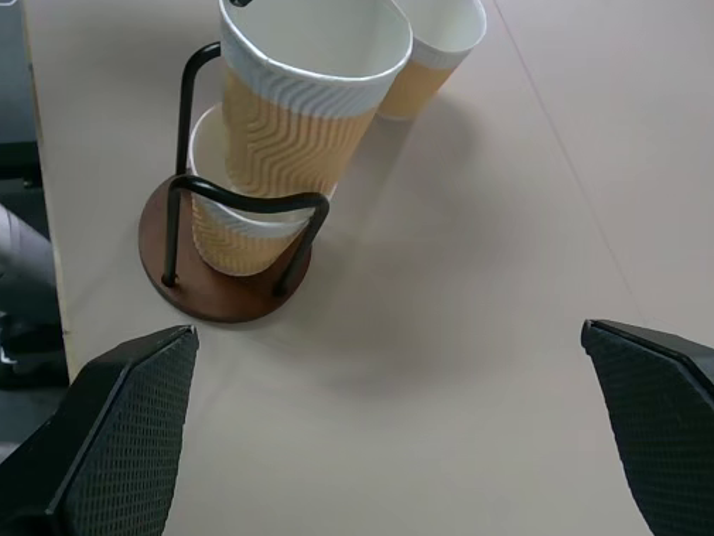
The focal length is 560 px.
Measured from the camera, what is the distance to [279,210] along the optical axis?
0.734 feet

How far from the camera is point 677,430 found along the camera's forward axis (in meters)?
0.078

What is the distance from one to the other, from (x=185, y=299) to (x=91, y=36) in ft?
0.673

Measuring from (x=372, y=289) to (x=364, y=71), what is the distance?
0.547 ft

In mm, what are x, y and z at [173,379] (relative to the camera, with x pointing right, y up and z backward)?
(-30, -18, -90)

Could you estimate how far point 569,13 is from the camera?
1.771 ft

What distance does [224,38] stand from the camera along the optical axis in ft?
0.631

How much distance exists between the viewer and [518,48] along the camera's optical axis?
49.8 centimetres

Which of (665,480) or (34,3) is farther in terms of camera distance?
(34,3)

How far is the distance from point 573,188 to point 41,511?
1.530ft

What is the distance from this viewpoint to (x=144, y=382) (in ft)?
0.255

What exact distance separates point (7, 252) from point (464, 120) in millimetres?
422

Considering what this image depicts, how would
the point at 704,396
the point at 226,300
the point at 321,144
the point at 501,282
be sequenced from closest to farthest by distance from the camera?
the point at 704,396 → the point at 321,144 → the point at 226,300 → the point at 501,282

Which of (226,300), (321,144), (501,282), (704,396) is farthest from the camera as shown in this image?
(501,282)

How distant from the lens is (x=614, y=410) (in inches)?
3.80

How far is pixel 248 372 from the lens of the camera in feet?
1.055

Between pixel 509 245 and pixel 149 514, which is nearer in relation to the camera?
pixel 149 514

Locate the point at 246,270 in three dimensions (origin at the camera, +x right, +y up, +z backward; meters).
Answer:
(-0.064, -0.002, -0.321)

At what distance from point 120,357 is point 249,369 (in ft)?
0.813

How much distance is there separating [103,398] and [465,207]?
1.224 feet

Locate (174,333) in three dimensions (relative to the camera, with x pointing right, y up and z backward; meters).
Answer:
(-0.032, -0.011, -0.095)

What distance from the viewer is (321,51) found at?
0.234m
